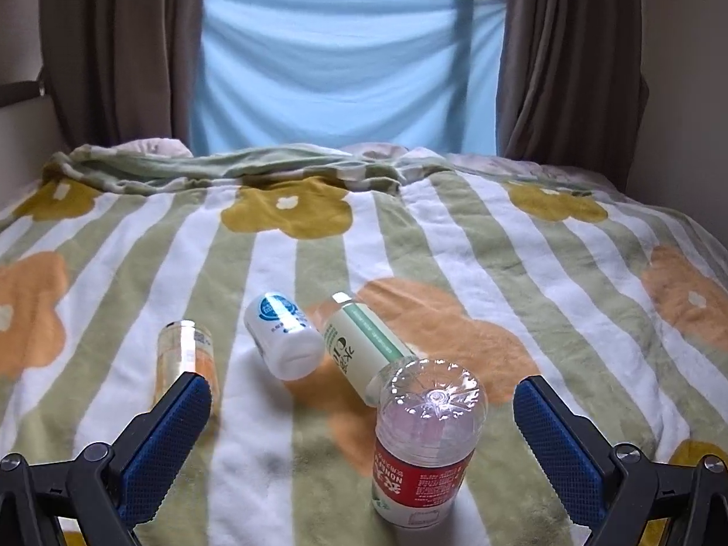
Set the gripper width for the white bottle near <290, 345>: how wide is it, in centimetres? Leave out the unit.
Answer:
5.4
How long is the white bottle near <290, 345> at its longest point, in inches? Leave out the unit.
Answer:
3.6
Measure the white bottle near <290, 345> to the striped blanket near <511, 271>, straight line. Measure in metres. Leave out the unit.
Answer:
0.366
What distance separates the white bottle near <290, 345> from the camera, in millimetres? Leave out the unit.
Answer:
314
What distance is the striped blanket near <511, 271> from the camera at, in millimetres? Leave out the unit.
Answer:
523
